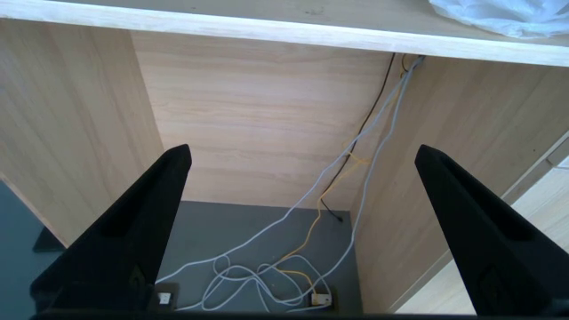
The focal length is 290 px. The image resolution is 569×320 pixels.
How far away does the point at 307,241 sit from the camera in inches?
46.09

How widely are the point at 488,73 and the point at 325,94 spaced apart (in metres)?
0.431

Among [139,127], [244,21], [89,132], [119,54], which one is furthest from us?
[139,127]

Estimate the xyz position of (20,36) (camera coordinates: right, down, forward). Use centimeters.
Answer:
(-41.6, -20.6, 46.2)

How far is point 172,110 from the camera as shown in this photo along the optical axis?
93.0 centimetres

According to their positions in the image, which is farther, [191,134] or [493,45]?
[191,134]

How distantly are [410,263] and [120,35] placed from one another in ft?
2.992

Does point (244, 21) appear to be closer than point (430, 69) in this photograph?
Yes

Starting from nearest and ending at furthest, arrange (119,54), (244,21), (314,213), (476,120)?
(244,21), (476,120), (119,54), (314,213)

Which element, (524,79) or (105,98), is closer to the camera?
(524,79)

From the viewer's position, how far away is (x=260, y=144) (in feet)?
3.348

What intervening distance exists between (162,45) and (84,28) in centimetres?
20.4

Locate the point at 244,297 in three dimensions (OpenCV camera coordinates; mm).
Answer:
(-143, 454, 1035)

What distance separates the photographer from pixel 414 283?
0.707 metres

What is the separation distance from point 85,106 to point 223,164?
525 millimetres

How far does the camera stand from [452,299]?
2.300ft

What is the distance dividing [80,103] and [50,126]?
87mm

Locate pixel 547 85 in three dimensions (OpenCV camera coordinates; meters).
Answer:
(0.354, -0.112, 0.402)

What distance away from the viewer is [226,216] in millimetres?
1224

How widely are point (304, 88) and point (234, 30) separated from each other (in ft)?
2.104

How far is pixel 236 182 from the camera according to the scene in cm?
116.7

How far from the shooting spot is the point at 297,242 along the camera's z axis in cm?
116.6

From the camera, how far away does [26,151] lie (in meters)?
0.500
